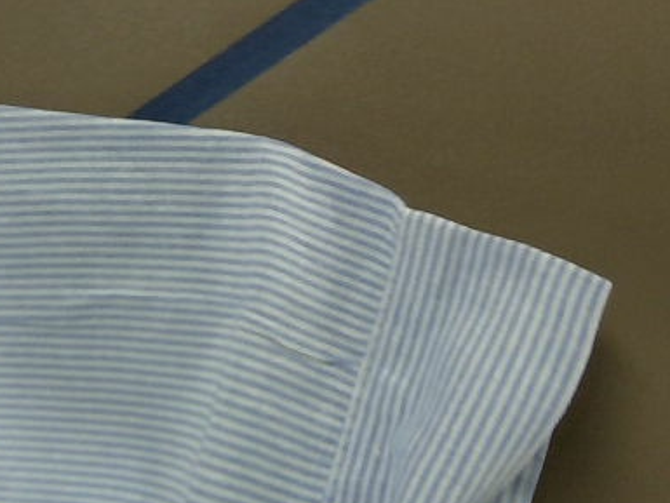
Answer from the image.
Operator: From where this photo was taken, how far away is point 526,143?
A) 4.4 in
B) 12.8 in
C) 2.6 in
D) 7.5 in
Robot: D) 7.5 in
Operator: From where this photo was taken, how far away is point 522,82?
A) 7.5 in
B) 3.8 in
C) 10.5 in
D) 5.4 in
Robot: A) 7.5 in
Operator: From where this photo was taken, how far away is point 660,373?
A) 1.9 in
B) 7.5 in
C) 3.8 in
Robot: B) 7.5 in
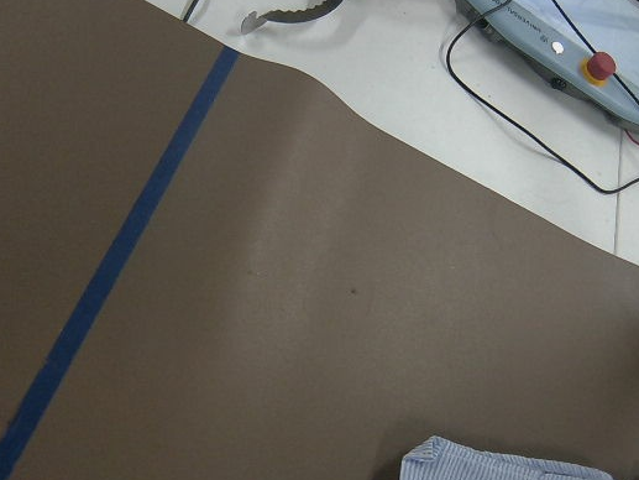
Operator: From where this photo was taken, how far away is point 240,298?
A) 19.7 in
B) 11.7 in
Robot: B) 11.7 in
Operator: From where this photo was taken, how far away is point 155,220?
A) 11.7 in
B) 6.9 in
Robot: A) 11.7 in
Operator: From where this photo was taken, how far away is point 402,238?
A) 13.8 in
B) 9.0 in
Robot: A) 13.8 in
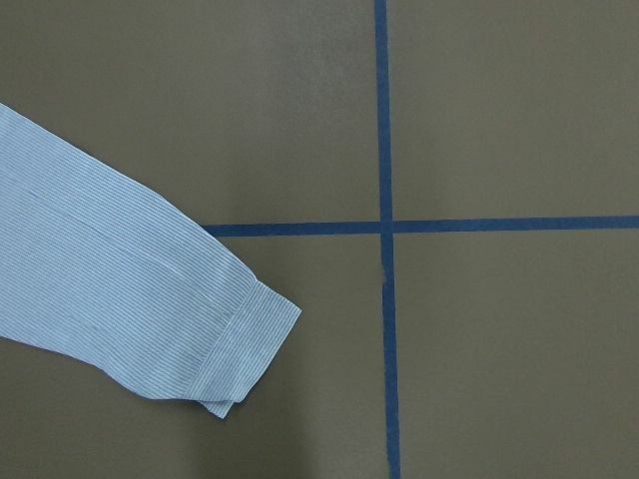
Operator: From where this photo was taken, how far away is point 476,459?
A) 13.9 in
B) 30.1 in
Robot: A) 13.9 in
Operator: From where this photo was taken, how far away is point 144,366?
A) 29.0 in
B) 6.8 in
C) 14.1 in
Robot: C) 14.1 in
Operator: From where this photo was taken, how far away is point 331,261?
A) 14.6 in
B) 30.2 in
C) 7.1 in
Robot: A) 14.6 in
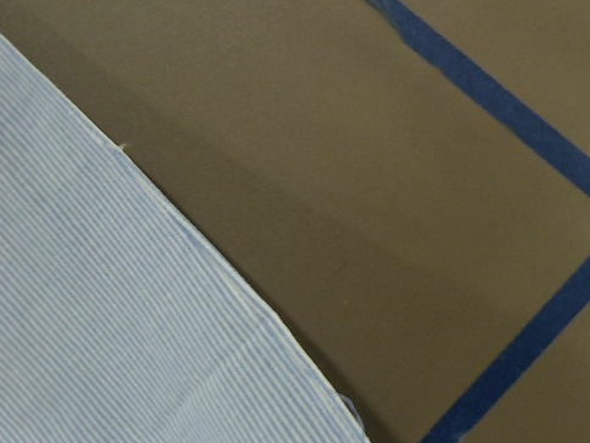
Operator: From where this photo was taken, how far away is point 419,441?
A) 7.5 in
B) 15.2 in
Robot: A) 7.5 in
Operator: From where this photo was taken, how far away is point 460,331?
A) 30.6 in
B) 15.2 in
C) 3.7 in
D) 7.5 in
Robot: D) 7.5 in
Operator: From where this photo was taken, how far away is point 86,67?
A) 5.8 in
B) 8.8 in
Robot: B) 8.8 in
